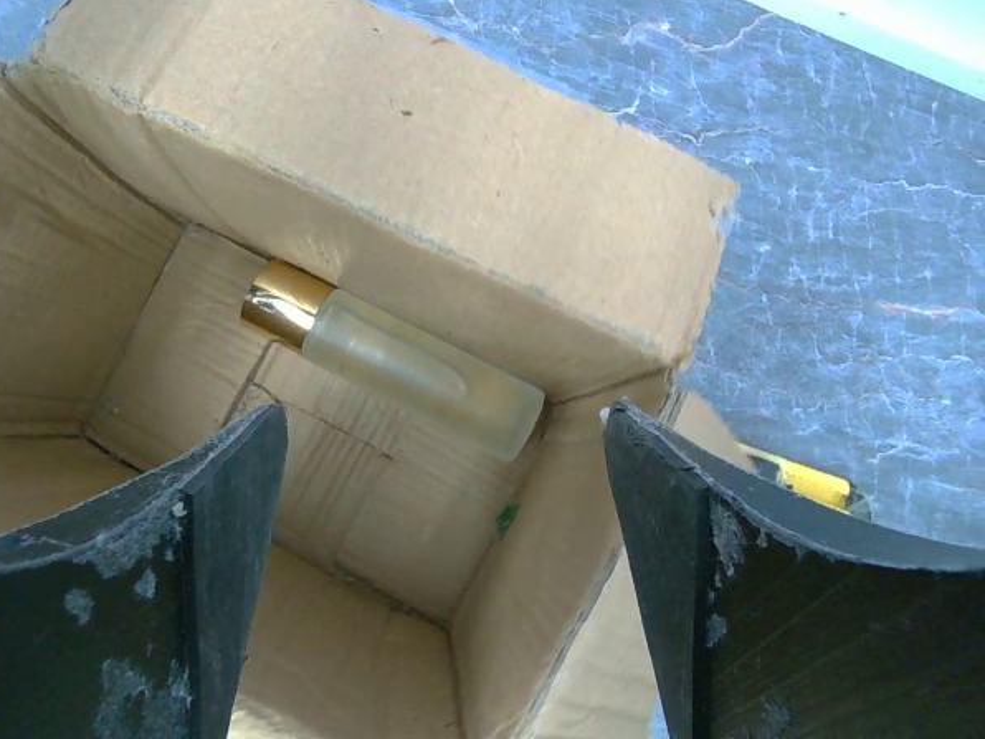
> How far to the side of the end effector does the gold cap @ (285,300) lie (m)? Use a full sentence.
Seen from the wrist camera, the gold cap @ (285,300) is offset from the fingertips by 0.082 m to the left.
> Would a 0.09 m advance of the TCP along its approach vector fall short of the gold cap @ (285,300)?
yes
